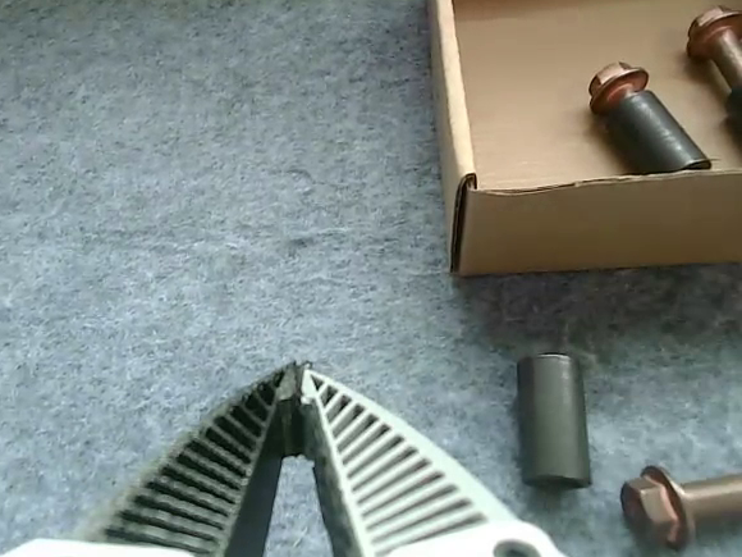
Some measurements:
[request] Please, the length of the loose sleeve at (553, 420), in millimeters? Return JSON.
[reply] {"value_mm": 35}
